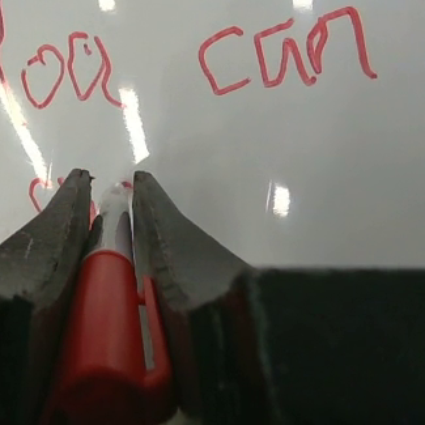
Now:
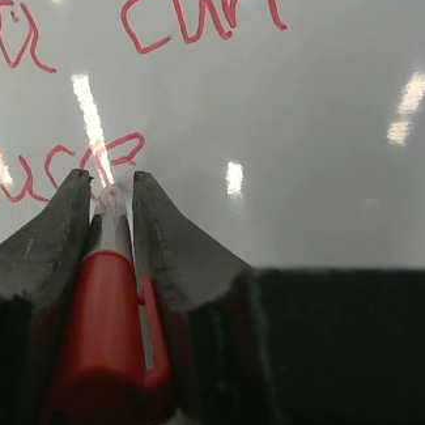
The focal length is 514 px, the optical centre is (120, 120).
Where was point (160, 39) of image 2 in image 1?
[238, 81]
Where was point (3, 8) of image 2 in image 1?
[76, 41]
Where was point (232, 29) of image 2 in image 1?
[316, 75]
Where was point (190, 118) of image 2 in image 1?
[265, 163]
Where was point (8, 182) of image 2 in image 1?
hidden
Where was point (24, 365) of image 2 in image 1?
on the gripper
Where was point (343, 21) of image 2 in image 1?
out of view
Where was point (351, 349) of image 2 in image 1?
on the gripper
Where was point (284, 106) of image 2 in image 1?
[369, 158]
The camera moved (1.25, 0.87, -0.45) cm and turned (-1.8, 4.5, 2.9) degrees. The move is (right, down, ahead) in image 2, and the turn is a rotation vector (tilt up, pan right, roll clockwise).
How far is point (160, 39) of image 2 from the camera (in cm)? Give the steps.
In image 1: (238, 81)
Lens distortion: small
Without the rotation = (238, 81) rotated by (1.8, -4.5, -2.9) degrees = (194, 61)
Disparity in x = 194 - 160 = 34 px
Pixels from centre = 194 - 120 = 74 px
Depth = (focal length * move right - pixels from centre * move ahead) / disparity = (514 * 1.25 - 74 * (-0.45)) / 34 = (642.5 - (-33.3)) / 34 = 675.8 / 34 = 19.9 cm
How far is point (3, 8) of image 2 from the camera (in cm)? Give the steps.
In image 1: (76, 41)
Lens distortion: small
Without the rotation = (76, 41) rotated by (1.8, -4.5, -2.9) degrees = (30, 27)
Disparity in x = 30 - 3 = 27 px
Pixels from centre = 30 - 120 = -90 px
Depth = (focal length * move right - pixels from centre * move ahead) / disparity = (514 * 1.25 - (-90) * (-0.45)) / 27 = (642.5 - 40.5) / 27 = 602 / 27 = 22.3 cm
